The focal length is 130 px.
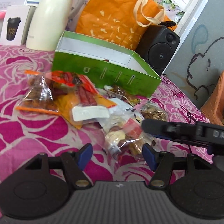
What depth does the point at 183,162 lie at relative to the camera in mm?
83

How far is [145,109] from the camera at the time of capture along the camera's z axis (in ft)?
0.853

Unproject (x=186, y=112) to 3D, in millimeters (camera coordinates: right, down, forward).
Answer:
(289, 2, 441)

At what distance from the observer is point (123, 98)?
278mm

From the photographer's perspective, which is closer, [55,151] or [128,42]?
[55,151]

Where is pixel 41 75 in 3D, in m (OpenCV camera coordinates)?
(-0.103, -0.053, 0.162)

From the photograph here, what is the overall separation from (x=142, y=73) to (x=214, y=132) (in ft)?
0.753

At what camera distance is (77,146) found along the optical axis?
15.6 centimetres

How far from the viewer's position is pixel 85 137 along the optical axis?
0.566 feet

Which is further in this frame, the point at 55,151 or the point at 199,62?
the point at 199,62

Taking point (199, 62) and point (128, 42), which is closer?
point (128, 42)

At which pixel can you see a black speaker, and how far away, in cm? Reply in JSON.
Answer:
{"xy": [159, 50], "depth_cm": 43.0}

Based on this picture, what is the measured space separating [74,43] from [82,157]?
395 mm

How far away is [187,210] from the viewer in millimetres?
34

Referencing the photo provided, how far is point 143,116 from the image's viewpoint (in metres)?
0.261

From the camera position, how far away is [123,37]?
44.8 cm

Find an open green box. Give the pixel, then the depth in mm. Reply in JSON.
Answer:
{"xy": [106, 76], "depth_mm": 274}

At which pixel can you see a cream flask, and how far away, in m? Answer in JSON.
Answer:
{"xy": [46, 25], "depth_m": 0.286}

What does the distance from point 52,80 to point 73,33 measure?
0.924 ft

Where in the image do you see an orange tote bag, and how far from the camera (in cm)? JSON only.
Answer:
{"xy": [117, 24], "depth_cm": 39.8}

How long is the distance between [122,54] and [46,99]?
14.75 inches
